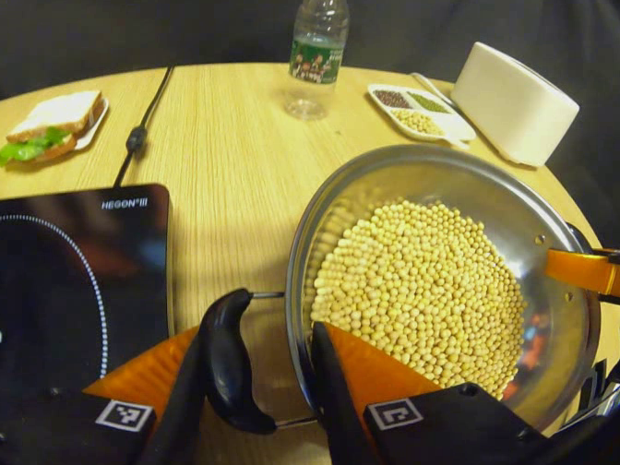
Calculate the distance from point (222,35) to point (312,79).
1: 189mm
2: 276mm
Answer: 2
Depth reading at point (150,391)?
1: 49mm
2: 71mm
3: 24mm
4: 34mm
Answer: 2
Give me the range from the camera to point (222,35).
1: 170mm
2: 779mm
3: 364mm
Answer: 3
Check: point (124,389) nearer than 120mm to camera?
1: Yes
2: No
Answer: 1
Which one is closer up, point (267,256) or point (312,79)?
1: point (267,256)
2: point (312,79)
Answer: 1
